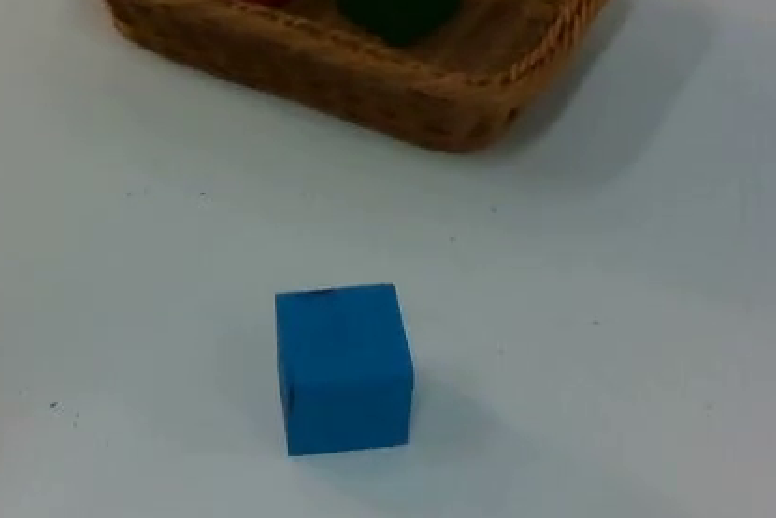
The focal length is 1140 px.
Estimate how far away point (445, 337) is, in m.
0.510
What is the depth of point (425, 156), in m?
0.593
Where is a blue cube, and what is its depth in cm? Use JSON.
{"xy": [344, 365], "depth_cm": 43.9}
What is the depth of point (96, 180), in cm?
59.2
